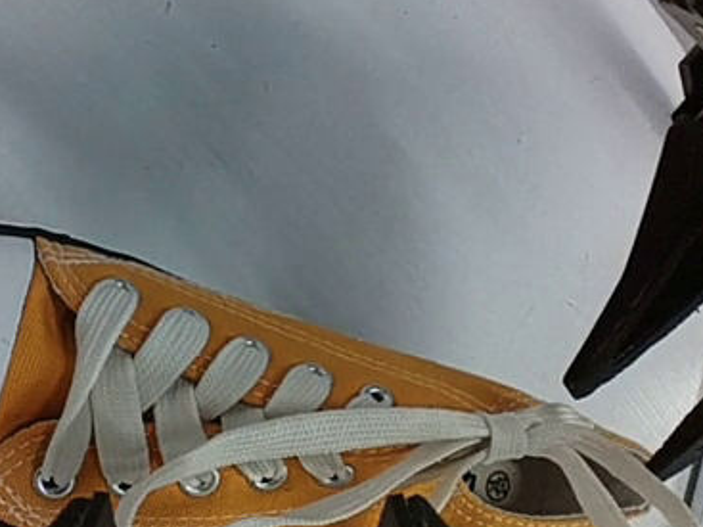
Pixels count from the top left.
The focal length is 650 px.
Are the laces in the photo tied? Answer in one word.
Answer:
Yes
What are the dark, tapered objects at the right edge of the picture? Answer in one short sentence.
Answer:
They are the fingers of a gripper.
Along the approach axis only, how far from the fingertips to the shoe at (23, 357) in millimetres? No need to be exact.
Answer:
about 42 mm
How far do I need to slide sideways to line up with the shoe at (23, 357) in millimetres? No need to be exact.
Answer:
left: 51 mm
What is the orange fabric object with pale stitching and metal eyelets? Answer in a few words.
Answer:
A canvas shoe
